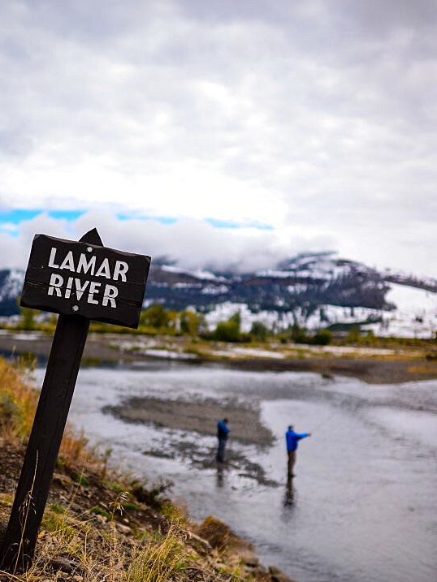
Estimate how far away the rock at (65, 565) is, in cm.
491.0
